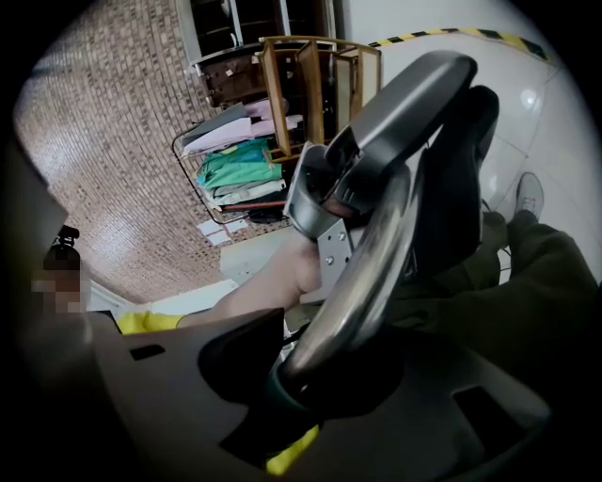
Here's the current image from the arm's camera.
Q: Determine the distance from the point at (271,162) to the point at (224,184). Answer in cm. Digits only.
A: 49.0
Q: Determine the distance from the point at (197,305) to the point at (207,163). Answer in cm. Digits only.
A: 250.1
Q: Determine the distance from the point at (300,140) to the point at (194,136). Answer in cm. Digits only.
A: 77.3
Q: Depth estimate for the point at (207,163), please. Answer in cm. Digits only.
A: 99.7
Q: I'm checking: the point at (224,184) further than 45 cm from the camera?
A: Yep
Q: closer one? the point at (271,162) / the point at (181,290)
A: point at (271,162)
Q: How far is the point at (194,136) from me, looking through this camera (cm)? Digits only.
A: 66.6
